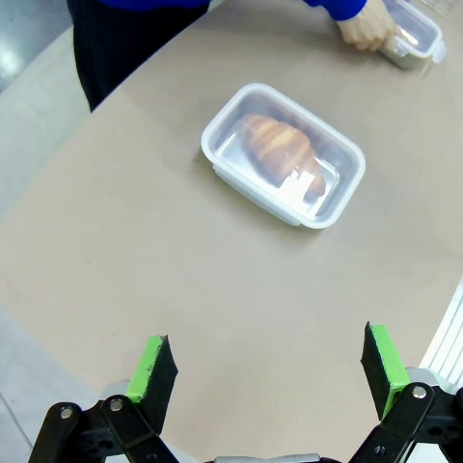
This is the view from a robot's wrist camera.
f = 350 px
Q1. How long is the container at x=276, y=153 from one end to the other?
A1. about 19.5 centimetres

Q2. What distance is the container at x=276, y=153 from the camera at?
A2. about 43.8 centimetres

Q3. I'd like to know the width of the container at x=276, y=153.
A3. about 13.8 centimetres

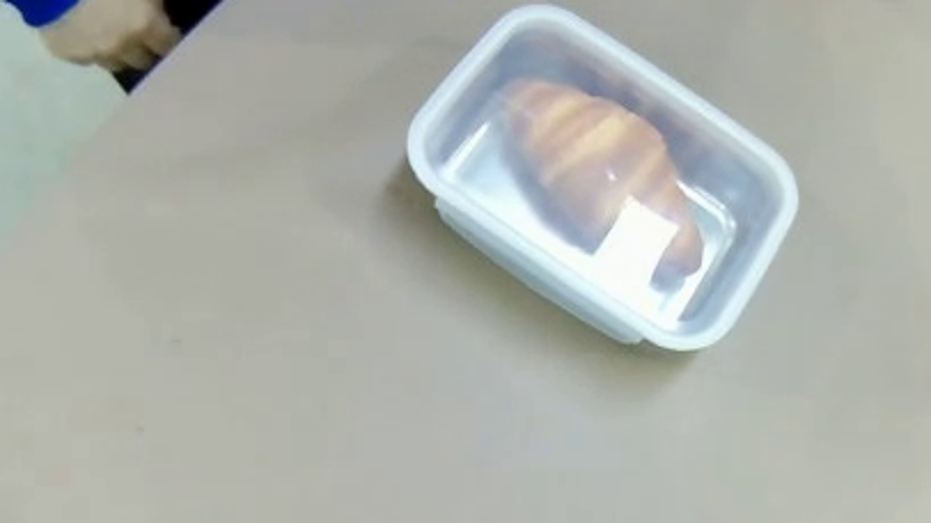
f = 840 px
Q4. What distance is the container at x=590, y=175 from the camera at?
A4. about 43.7 centimetres

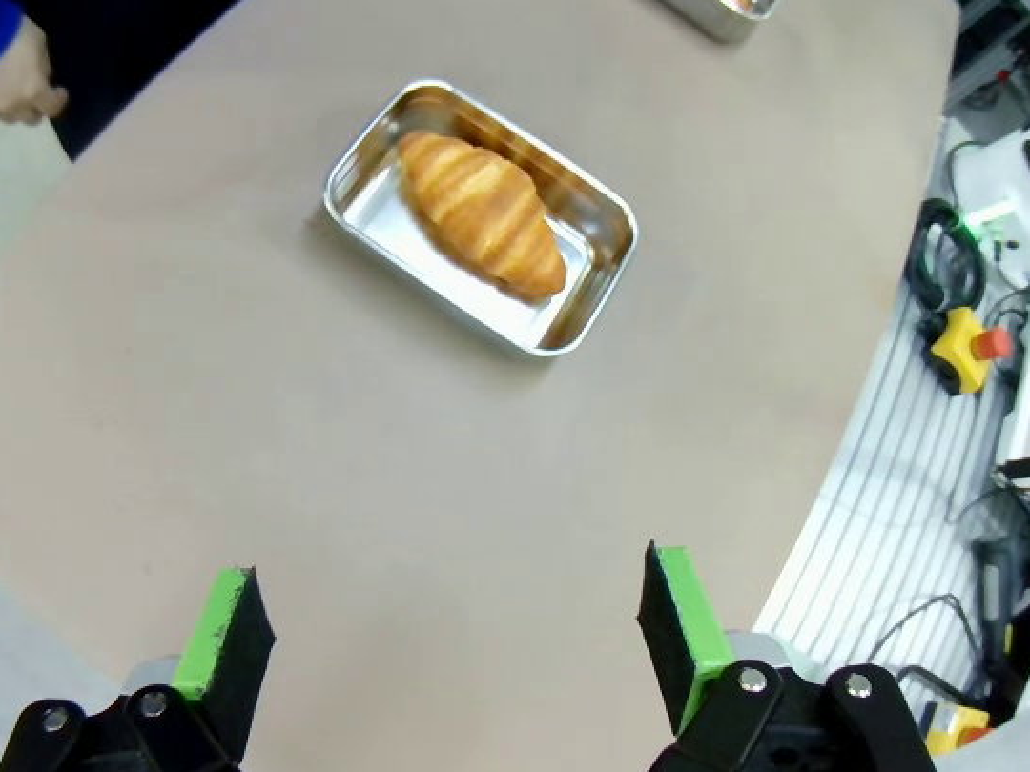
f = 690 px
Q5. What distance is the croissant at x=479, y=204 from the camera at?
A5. about 43.7 centimetres

